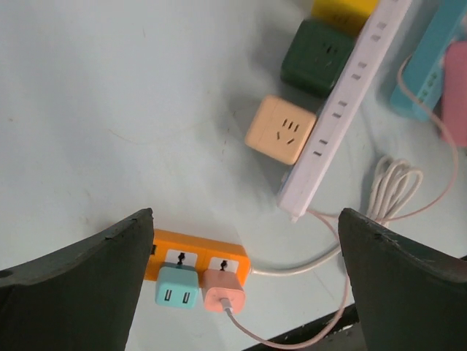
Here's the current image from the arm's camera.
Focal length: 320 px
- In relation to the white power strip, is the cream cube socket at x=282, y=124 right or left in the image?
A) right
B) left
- B) left
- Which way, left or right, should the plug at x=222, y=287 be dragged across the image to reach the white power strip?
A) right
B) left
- A) right
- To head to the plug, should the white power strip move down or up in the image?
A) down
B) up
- A) down
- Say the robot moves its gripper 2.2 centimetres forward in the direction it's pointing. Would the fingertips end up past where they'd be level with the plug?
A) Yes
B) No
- B) No
